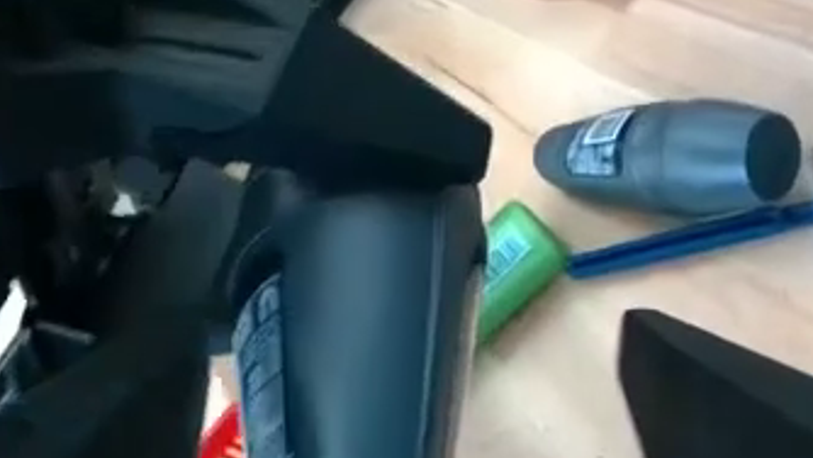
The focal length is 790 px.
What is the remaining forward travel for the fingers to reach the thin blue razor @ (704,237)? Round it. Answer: 7 in.
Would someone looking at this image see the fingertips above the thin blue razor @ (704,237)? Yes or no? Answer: No.
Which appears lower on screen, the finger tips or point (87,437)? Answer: Point (87,437).
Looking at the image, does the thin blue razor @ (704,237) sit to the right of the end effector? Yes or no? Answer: Yes.
